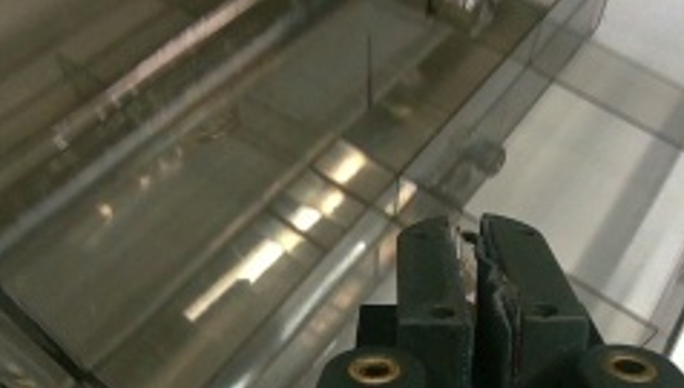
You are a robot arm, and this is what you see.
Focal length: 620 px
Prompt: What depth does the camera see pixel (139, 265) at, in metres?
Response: 0.093 metres

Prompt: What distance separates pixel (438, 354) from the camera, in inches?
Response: 2.9 inches

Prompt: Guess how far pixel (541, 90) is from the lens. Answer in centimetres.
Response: 22.7 centimetres

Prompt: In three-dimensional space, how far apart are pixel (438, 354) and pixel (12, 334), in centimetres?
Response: 5.2 centimetres

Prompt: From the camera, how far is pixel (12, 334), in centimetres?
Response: 7.8 centimetres

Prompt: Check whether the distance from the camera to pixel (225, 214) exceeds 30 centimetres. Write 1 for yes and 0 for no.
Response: 0

